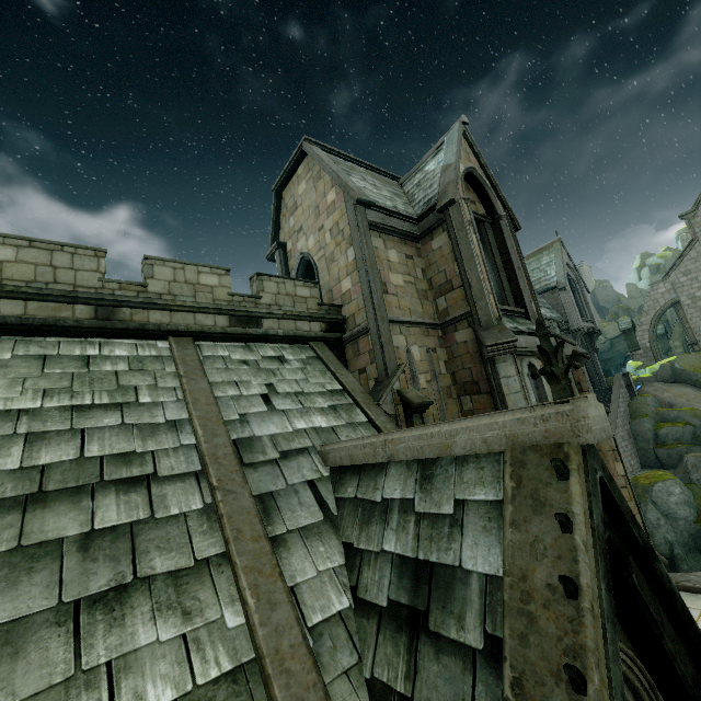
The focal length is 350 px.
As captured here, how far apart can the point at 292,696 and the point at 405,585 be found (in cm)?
165

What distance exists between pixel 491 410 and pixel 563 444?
25.6 ft

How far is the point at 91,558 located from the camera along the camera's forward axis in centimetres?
440

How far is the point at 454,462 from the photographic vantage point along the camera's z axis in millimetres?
4621

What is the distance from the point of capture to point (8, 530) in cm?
436

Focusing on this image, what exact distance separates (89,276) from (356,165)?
11.8 metres

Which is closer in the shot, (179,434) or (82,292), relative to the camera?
(179,434)

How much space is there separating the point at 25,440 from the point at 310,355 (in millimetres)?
6761

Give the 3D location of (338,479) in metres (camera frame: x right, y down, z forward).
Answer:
(-0.22, 2.42, 6.60)

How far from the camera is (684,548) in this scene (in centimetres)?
1842

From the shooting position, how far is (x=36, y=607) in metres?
3.84

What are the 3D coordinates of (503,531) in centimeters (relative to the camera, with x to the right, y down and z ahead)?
(158, 187, 361)

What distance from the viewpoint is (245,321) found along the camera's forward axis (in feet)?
33.6

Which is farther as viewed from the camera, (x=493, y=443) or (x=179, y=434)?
(x=179, y=434)

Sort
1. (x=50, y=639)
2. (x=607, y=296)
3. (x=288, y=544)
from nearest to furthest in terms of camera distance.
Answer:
(x=50, y=639) < (x=288, y=544) < (x=607, y=296)

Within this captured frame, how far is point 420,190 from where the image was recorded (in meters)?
14.4

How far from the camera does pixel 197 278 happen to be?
978 centimetres

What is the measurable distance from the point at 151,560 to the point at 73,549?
0.93 meters

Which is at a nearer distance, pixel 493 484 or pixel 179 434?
pixel 493 484

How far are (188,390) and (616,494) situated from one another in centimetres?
732

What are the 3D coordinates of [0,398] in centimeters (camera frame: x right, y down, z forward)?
(-593, 81, 594)

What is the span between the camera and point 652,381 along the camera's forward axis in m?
29.7

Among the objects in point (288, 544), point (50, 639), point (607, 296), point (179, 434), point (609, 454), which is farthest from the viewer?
point (607, 296)
